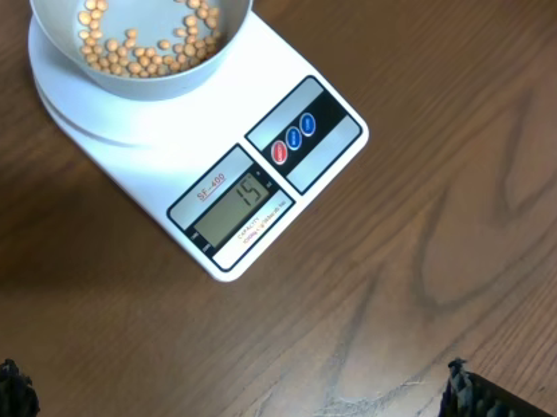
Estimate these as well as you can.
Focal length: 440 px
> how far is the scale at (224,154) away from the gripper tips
Approximately 20.9 centimeters.
